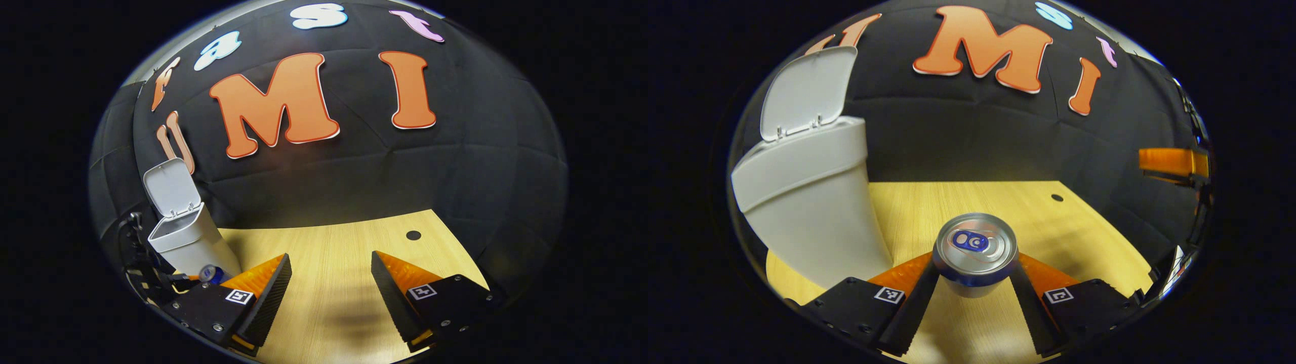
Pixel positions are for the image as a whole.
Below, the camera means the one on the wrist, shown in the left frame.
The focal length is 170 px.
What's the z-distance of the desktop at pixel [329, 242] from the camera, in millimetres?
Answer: Estimated at 601 millimetres.
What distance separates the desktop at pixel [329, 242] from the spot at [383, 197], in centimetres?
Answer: roughly 29 centimetres
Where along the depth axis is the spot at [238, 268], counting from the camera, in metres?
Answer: Estimated at 0.51 metres.
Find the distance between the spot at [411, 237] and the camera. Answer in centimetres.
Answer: The depth is 52 centimetres.
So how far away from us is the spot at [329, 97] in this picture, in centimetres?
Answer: I'd estimate 39 centimetres.
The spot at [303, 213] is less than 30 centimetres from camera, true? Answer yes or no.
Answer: No.
